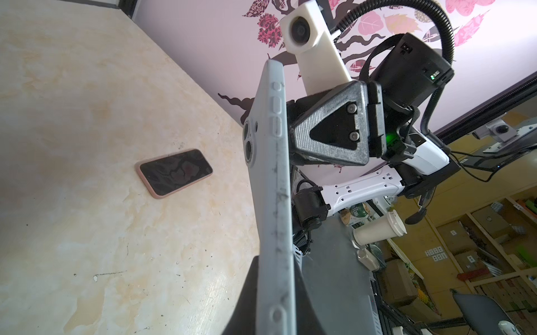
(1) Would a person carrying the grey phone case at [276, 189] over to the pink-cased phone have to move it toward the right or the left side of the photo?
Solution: left
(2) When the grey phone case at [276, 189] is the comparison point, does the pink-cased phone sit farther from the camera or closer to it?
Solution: farther
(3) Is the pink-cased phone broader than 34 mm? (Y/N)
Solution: Y
